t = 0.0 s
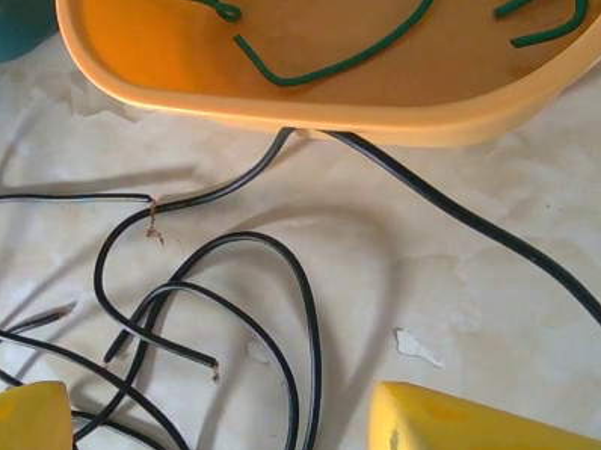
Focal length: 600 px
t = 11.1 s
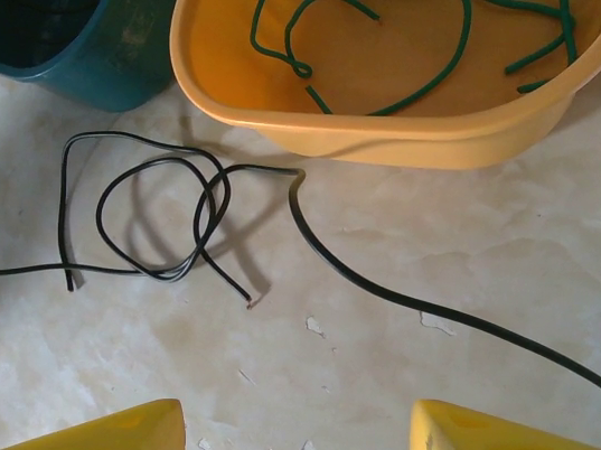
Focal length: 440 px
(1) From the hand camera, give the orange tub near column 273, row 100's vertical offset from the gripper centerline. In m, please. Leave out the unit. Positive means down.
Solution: -0.046
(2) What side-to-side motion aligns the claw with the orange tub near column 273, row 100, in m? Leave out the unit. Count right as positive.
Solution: -0.011
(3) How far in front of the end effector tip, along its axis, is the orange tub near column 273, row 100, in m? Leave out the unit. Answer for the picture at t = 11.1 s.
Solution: 0.169
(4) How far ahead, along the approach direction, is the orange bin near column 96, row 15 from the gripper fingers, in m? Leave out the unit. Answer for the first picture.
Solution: 0.130
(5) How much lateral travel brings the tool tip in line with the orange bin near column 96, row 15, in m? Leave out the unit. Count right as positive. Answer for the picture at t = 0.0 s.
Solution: -0.039
